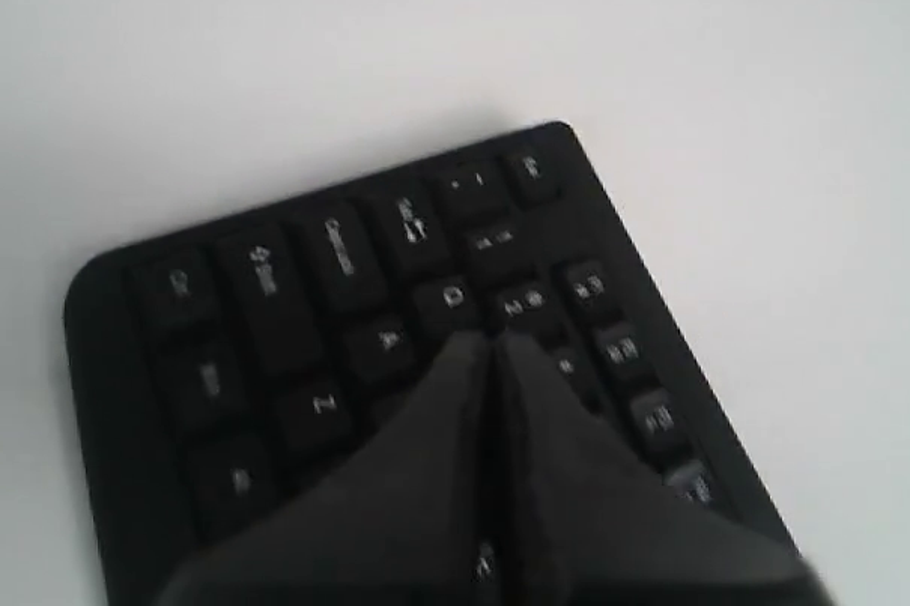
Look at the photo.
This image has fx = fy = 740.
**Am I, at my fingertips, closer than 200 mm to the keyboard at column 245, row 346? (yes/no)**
yes

